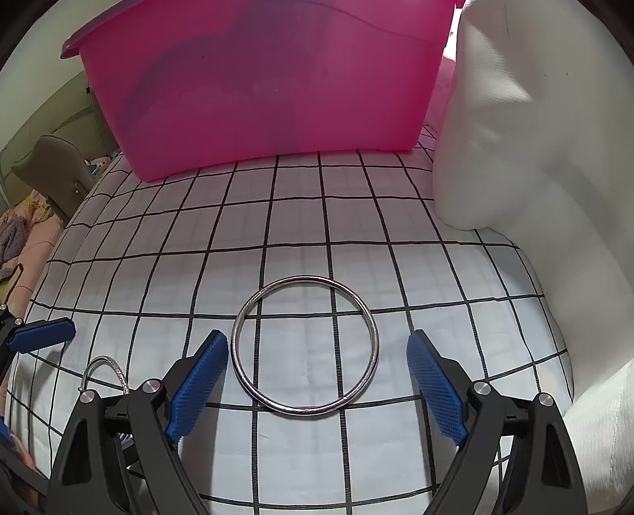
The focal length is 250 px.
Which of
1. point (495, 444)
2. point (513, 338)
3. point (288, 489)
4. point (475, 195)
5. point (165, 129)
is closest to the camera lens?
point (495, 444)

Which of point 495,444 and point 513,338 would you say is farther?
point 513,338

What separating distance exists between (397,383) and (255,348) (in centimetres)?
7.0

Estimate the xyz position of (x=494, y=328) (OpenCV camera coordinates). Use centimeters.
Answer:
(10.3, 3.9, 11.7)

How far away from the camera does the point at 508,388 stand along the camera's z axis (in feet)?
0.305

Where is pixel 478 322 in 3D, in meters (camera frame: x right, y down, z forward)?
(0.092, 0.036, 0.120)

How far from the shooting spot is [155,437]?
44mm

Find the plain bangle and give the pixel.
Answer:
(304, 343)

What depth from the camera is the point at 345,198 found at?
185 mm

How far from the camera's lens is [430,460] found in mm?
77

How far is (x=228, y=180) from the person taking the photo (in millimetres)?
204

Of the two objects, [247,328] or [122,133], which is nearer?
[247,328]

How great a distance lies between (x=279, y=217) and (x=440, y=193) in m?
0.121

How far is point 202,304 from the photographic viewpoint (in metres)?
0.129

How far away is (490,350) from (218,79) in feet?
0.835

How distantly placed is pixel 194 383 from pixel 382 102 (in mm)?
231

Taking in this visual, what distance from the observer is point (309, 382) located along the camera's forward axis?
0.341ft

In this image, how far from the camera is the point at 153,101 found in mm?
144
